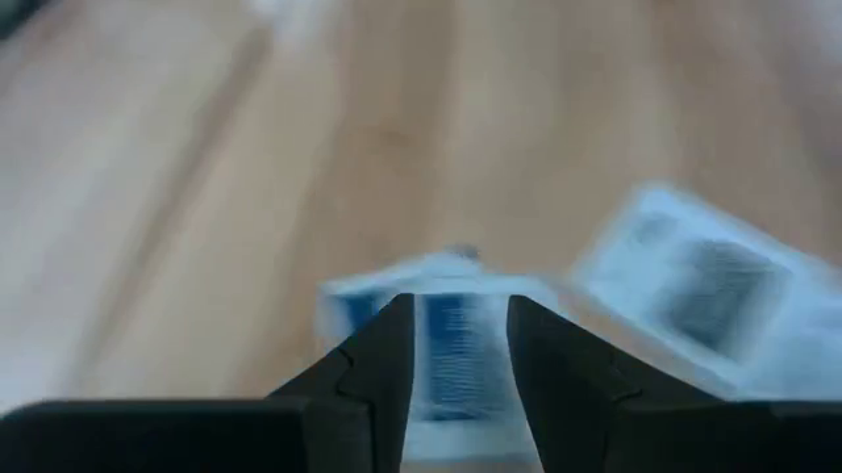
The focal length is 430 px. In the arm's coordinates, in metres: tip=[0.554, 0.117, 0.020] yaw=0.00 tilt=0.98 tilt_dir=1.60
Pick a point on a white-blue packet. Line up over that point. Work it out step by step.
White-blue packet: pixel (453, 344)
Going straight down, the gripper lands at: (460, 344)
Gap right in the image ≈ -0.003 m
Gap up in the image ≈ -0.001 m
Image right, in the arm's axes = (cos(yaw), sin(yaw)) = (cos(0.00), sin(0.00)) = (1.000, 0.000)
Image up, in the arm's axes = (-sin(yaw), cos(yaw)) = (0.000, 1.000)
Move = gap right × image right + gap up × image up = -0.003 × (1.000, 0.000) + (-0.001) × (0.000, 1.000) = (-0.003, -0.001) m
New position = tip + move = (0.554, 0.117) + (-0.003, -0.001) = (0.551, 0.116) m
Length of the move = √((-0.003)² + (-0.001)²) = 0.003 m
Already lined up (within 0.02 m)? 0.003 < 0.02, so yes
